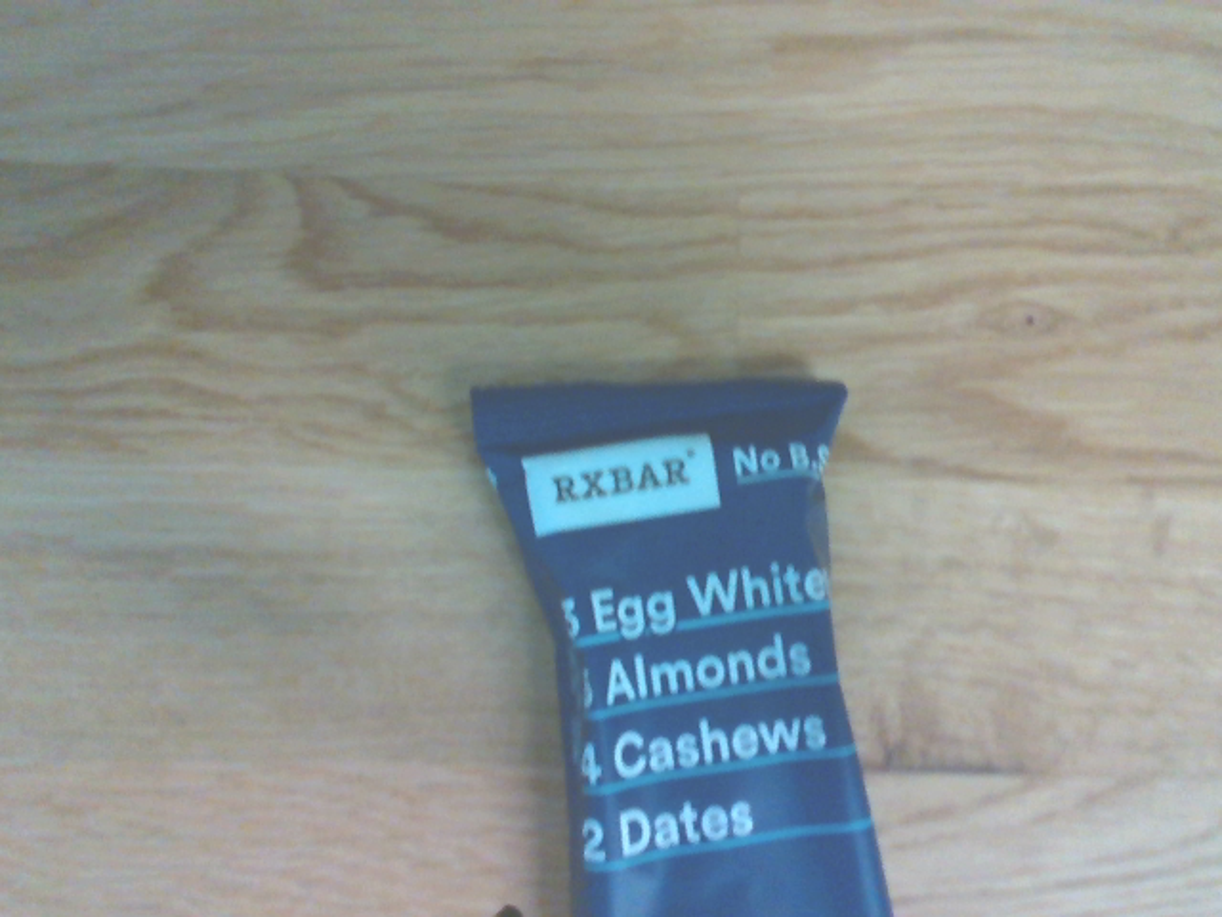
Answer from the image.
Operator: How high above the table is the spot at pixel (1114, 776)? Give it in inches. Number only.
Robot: 0.0
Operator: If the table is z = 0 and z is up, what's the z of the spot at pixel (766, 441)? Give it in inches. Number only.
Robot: 0.6
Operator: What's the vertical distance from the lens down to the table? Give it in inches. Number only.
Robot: 8.2
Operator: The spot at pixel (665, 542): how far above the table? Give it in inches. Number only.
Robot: 0.6
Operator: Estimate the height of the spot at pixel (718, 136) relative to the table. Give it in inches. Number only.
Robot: 0.0
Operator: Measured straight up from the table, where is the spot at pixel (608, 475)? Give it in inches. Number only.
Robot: 0.6
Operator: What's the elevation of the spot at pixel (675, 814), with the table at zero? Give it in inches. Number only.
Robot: 0.7
